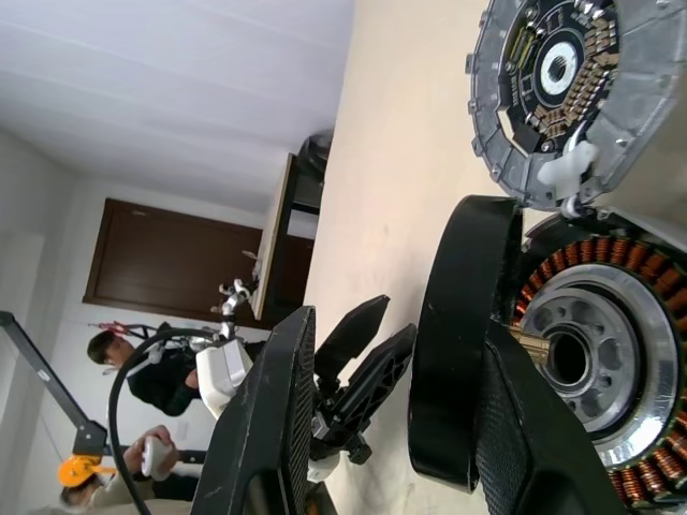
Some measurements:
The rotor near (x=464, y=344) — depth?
79 millimetres

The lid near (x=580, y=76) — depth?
133 millimetres

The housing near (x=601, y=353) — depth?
128 millimetres

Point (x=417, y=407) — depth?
82 millimetres

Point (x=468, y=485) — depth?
89 millimetres

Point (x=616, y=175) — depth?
123 millimetres

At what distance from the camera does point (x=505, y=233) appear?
90 millimetres

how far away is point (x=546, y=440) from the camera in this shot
62 millimetres

